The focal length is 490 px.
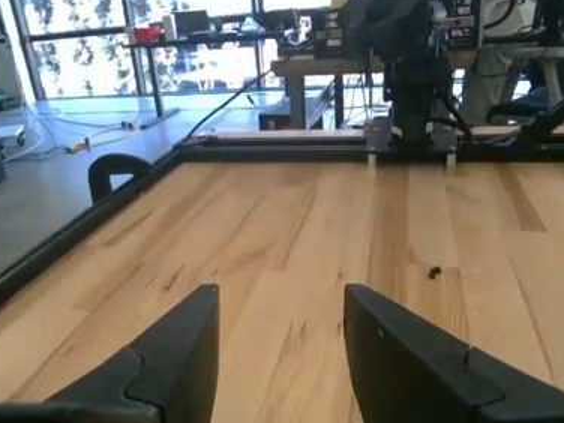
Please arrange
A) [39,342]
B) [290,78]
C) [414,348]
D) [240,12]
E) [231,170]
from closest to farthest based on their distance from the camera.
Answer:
[414,348] < [39,342] < [231,170] < [290,78] < [240,12]

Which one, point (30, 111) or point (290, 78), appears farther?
point (30, 111)

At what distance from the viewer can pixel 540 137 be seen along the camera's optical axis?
2.213 ft

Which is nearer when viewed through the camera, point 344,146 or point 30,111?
point 344,146

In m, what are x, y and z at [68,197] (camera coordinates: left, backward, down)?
(1.432, -3.148, -0.096)

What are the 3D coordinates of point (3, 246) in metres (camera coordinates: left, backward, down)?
(1.522, -2.533, 0.192)

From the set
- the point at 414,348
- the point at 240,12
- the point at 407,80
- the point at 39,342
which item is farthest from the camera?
the point at 240,12

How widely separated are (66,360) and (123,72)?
16.449 feet

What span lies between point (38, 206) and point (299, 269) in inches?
119.67

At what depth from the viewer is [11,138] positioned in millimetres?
4098

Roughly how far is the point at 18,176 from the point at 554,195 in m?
3.89

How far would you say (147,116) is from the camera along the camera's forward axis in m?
4.76

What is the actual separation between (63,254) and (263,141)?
0.41 metres

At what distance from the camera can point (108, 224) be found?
591 mm

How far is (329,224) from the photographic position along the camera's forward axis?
0.55 metres

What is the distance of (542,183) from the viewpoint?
24.03 inches

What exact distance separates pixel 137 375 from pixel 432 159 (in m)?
0.70

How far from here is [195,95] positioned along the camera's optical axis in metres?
4.82

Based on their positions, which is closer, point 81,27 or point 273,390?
point 273,390

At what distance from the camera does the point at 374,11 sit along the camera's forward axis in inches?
20.73

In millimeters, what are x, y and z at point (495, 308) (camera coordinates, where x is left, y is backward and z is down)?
(-165, -389, 75)

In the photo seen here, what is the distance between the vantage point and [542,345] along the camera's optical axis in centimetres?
34.6

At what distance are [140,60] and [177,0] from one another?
2.380 feet
